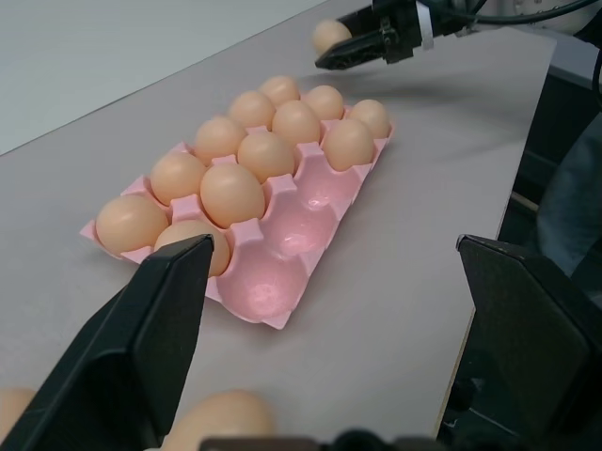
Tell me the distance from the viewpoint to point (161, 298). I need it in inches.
2.7 in
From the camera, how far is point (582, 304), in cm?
6.6 cm
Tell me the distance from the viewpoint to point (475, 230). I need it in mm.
276 mm
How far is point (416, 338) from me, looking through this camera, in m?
0.213 m
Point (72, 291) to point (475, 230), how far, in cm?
27.5 cm
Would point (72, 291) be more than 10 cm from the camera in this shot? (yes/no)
yes
